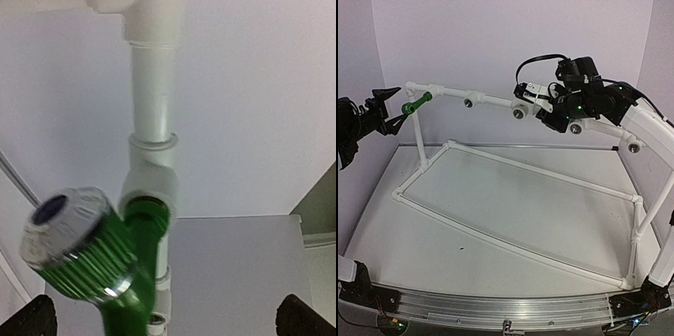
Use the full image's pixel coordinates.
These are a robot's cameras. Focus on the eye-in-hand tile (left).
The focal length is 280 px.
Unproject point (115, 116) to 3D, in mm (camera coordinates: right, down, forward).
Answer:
(-108, -104, 566)

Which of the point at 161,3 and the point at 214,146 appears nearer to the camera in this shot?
the point at 161,3

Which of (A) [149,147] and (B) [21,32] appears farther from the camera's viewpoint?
(B) [21,32]

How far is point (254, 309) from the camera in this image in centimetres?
87.7

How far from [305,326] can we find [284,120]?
1.917ft

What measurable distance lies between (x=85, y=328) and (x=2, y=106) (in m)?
0.742

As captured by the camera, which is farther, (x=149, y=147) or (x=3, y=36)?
(x=3, y=36)

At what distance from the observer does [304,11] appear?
14.06 inches

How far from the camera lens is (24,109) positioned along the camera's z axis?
0.529m

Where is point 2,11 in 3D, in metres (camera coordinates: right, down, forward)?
(-0.094, -0.088, 0.126)

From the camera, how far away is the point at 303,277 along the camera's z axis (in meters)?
0.934

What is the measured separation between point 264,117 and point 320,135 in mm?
180

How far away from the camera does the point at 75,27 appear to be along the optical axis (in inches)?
15.09

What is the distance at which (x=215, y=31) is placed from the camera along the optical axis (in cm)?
39.9

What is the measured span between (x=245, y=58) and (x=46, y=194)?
71.6cm

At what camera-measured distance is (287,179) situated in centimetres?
81.5

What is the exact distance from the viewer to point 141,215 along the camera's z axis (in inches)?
6.31
